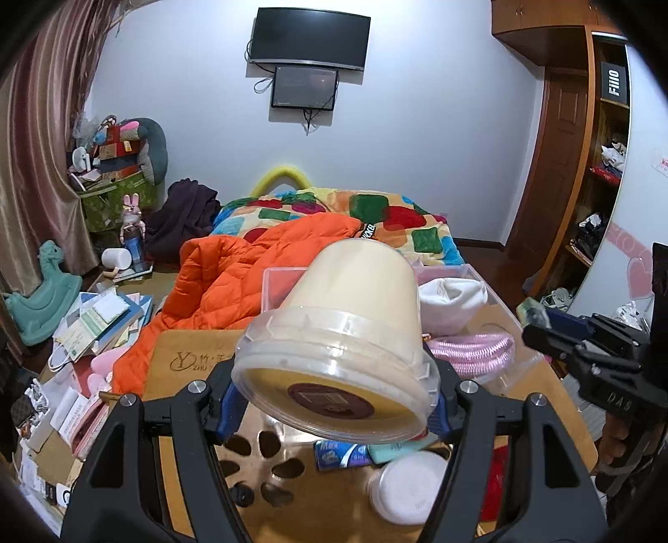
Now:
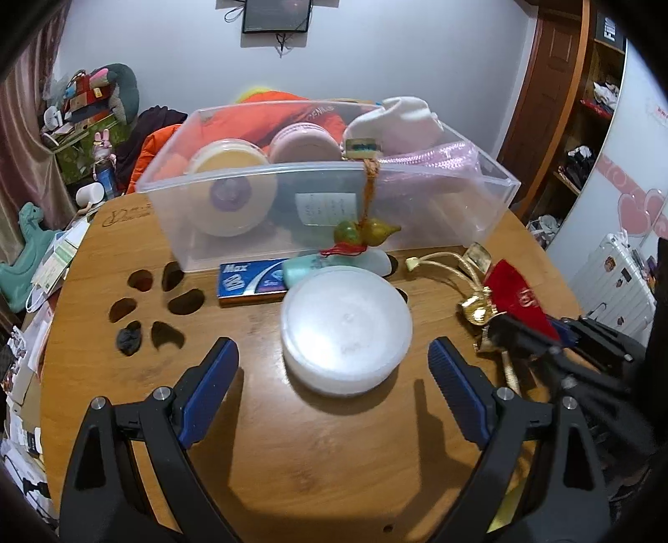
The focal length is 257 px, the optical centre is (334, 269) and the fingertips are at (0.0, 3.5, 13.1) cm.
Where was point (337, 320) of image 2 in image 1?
[414, 490]
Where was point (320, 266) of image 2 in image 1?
[396, 447]
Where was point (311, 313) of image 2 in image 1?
[399, 487]
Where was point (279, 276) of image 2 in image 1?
[364, 451]
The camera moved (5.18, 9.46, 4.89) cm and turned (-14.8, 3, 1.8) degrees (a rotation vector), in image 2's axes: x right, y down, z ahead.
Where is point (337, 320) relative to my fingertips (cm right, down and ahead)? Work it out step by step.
Same point in image 1: (414, 490)
Lens distortion: too large to triangulate
Depth ≈ 11.4 cm
Right of the camera = (x - centre x) * depth / focal length = (337 - 334) * 11.4 / 257 = 0.1 cm
Down from the camera = (y - centre y) * depth / focal length = (320 - 269) * 11.4 / 257 = 2.3 cm
Offset = (right, down, depth) - fingertips = (0.1, 2.3, 11.4) - (0.0, 3.5, 13.1) = (0.1, -1.2, -1.7) cm
Between the fingers? maybe
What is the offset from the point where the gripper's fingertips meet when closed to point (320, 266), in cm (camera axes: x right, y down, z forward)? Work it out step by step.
Same point in image 1: (396, 447)
Lens distortion: too large to triangulate
Depth ≈ 14.8 cm
Right of the camera = (x - centre x) * depth / focal length = (320 - 334) * 14.8 / 257 = -0.8 cm
Down from the camera = (y - centre y) * depth / focal length = (266 - 269) * 14.8 / 257 = -0.2 cm
Offset = (right, down, depth) - fingertips = (-0.8, -0.2, 14.8) - (0.0, 3.5, 13.1) = (-0.8, -3.7, 1.7) cm
Between the fingers? no
